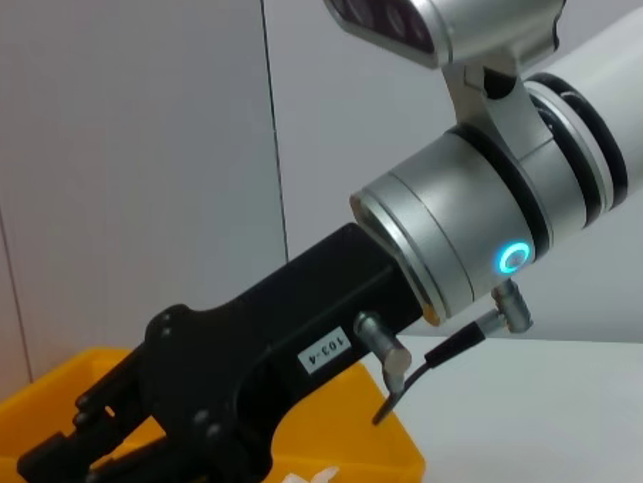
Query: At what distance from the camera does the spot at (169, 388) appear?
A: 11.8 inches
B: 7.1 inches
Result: A
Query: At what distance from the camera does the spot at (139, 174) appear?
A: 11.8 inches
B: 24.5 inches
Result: B
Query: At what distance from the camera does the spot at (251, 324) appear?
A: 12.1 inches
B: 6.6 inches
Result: A
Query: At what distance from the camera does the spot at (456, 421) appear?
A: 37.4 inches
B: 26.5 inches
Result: B
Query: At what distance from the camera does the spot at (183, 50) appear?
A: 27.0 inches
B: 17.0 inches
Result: A
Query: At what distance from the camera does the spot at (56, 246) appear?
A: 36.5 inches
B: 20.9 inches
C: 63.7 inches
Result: B
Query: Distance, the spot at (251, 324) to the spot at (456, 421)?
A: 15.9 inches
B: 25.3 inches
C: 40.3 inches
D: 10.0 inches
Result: A
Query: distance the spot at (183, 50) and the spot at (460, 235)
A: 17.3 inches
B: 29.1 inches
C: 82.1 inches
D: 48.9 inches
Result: A
